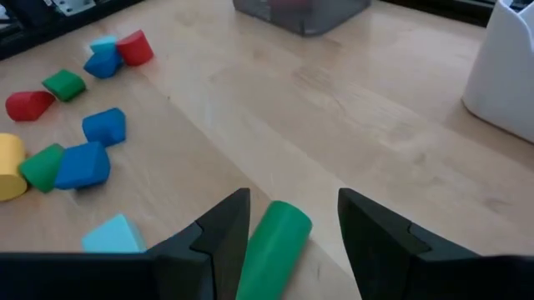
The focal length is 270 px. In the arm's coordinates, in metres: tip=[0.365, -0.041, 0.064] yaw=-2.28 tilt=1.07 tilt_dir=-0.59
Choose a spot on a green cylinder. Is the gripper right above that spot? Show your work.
Green cylinder: pixel (277, 242)
Spot straight below the gripper: (312, 257)
Error right in the image ≈ -0.016 m
Error up in the image ≈ 0.001 m
Image right, in the arm's axes = (cos(yaw), sin(yaw)) = (cos(-2.28), sin(-2.28)) = (-0.651, -0.759)
Image up, in the arm's axes = (-sin(yaw), cos(yaw)) = (0.759, -0.651)
Move = error right × image right + error up × image up = -0.016 × (-0.651, -0.759) + 0.001 × (0.759, -0.651) = (0.011, 0.011) m
Target = tip + move = (0.365, -0.041) + (0.011, 0.011) = (0.376, -0.030) m
Distance to move = √(0.011² + 0.011²) = 0.016 m
Lined up (within 0.02 m)? 0.016 < 0.02, so yes
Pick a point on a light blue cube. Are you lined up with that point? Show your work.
Light blue cube: pixel (115, 237)
Spot straight below the gripper: (312, 257)
Error right in the image ≈ -0.122 m
Error up in the image ≈ 0.011 m
Image right, in the arm's axes = (cos(yaw), sin(yaw)) = (cos(-2.28), sin(-2.28)) = (-0.651, -0.759)
Image up, in the arm's axes = (-sin(yaw), cos(yaw)) = (0.759, -0.651)
Move = error right × image right + error up × image up = -0.122 × (-0.651, -0.759) + 0.011 × (0.759, -0.651) = (0.088, 0.085) m
Target = tip + move = (0.365, -0.041) + (0.088, 0.085) = (0.453, 0.044) m
Distance to move = √(0.088² + 0.085²) = 0.122 m
Lined up (within 0.02 m)? 0.122 ≥ 0.02, so no
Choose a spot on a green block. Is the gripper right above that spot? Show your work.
Green block: pixel (63, 83)
Spot straight below the gripper: (312, 257)
Error right in the image ≈ -0.255 m
Error up in the image ≈ 0.194 m
Image right, in the arm's axes = (cos(yaw), sin(yaw)) = (cos(-2.28), sin(-2.28)) = (-0.651, -0.759)
Image up, in the arm's axes = (-sin(yaw), cos(yaw)) = (0.759, -0.651)
Move = error right × image right + error up × image up = -0.255 × (-0.651, -0.759) + 0.194 × (0.759, -0.651) = (0.313, 0.067) m
Target = tip + move = (0.365, -0.041) + (0.313, 0.067) = (0.678, 0.026) m
Distance to move = √(0.313² + 0.067²) = 0.320 m
Lined up (within 0.02 m)? 0.320 ≥ 0.02, so no
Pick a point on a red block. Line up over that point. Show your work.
Red block: pixel (134, 49)
Spot straight below the gripper: (312, 257)
Error right in the image ≈ -0.189 m
Error up in the image ≈ 0.251 m
Image right, in the arm's axes = (cos(yaw), sin(yaw)) = (cos(-2.28), sin(-2.28)) = (-0.651, -0.759)
Image up, in the arm's axes = (-sin(yaw), cos(yaw)) = (0.759, -0.651)
Move = error right × image right + error up × image up = -0.189 × (-0.651, -0.759) + 0.251 × (0.759, -0.651) = (0.314, -0.020) m
Target = tip + move = (0.365, -0.041) + (0.314, -0.020) = (0.679, -0.061) m
Distance to move = √(0.314² + (-0.020)²) = 0.315 m
Lined up before the move (within 0.02 m)? 0.315 ≥ 0.02, so no
